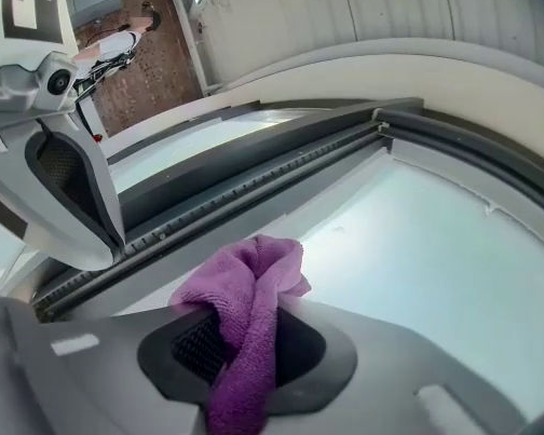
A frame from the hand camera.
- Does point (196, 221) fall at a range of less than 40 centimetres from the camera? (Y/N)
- Y.
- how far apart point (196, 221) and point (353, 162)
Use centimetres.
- They're about 30.5 centimetres apart.
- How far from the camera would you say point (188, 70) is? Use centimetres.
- About 223.8 centimetres.
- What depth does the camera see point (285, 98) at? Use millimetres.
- 1418 millimetres.
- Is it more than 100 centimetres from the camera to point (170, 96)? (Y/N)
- Y.
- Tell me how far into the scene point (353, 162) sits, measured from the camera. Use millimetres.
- 304 millimetres.
